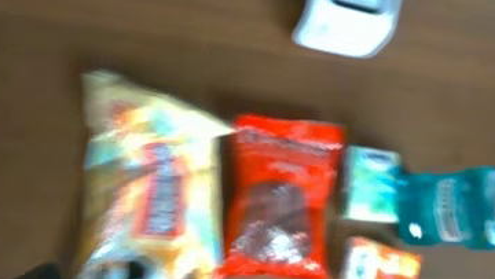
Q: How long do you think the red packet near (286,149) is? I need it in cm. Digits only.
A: 14.5
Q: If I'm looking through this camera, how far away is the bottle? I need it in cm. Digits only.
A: 39.9
